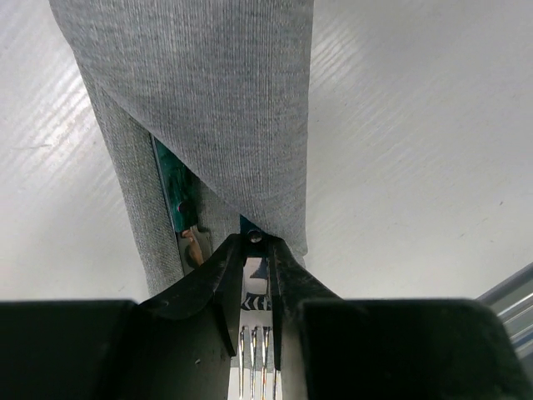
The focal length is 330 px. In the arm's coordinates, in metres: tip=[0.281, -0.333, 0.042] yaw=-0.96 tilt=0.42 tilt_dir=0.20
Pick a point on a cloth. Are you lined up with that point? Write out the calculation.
Cloth: at (204, 75)
Spot straight below the gripper: (256, 240)
Offset right in the image ≈ -0.016 m
Offset up in the image ≈ 0.071 m
Image right, in the arm's axes = (cos(yaw), sin(yaw)) = (cos(-0.96), sin(-0.96)) = (0.574, -0.819)
Image up, in the arm's axes = (-sin(yaw), cos(yaw)) = (0.819, 0.574)
Move = offset right × image right + offset up × image up = -0.016 × (0.574, -0.819) + 0.071 × (0.819, 0.574) = (0.049, 0.054) m
Goal = tip + move = (0.281, -0.333) + (0.049, 0.054) = (0.330, -0.279) m
Length of the move = √(0.049² + 0.054²) = 0.073 m
Lined up (within 0.02 m)? 0.073 ≥ 0.02, so no
